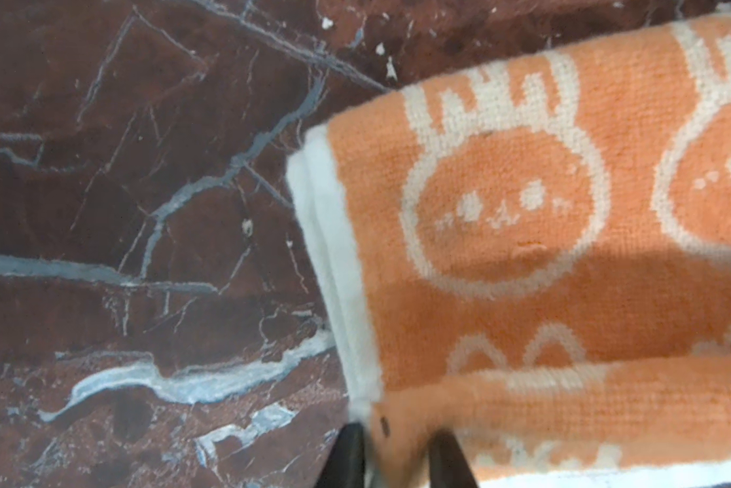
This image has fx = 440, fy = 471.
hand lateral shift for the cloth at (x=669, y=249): Right by 2.7 in
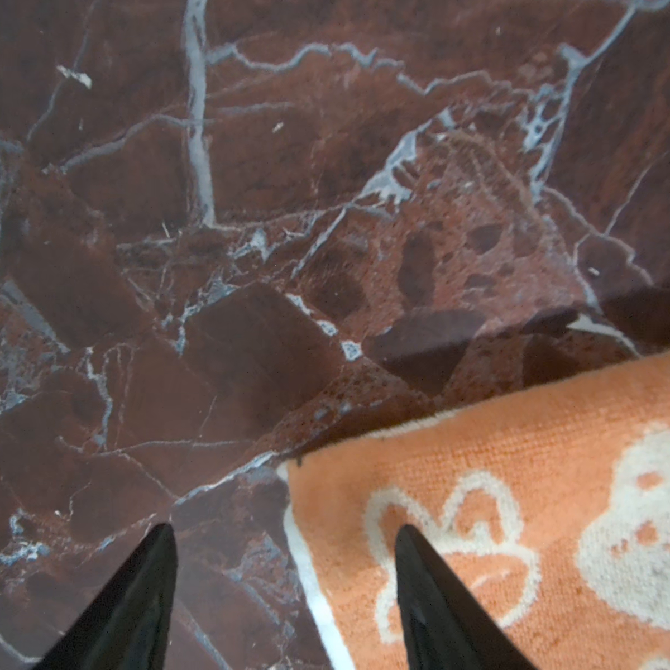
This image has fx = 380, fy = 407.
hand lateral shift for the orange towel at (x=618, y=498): Right by 3.2 in
